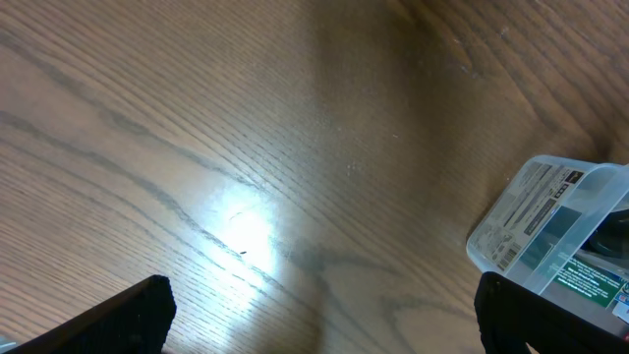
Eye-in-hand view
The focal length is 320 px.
(1) Tell me whether the jaws would still fall short of the container at column 564, row 192 once pushed 0.2m along their axis.
Solution: no
(2) Am I to the right of the container at column 564, row 192, meaning I should slide left?
Solution: no
